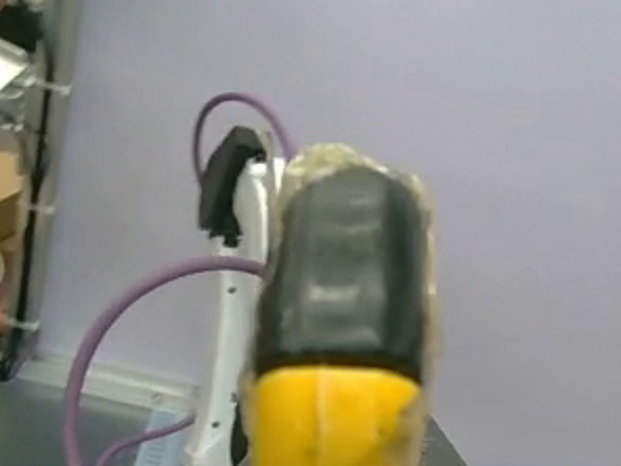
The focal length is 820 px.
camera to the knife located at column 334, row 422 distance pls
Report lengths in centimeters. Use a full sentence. The distance between the lens and the knife located at column 334, row 422 is 7.1 cm.
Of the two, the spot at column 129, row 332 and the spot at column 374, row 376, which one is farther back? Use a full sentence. Of the spot at column 129, row 332 and the spot at column 374, row 376, the one with the larger depth is the spot at column 129, row 332.
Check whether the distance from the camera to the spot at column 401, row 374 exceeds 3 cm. Yes.
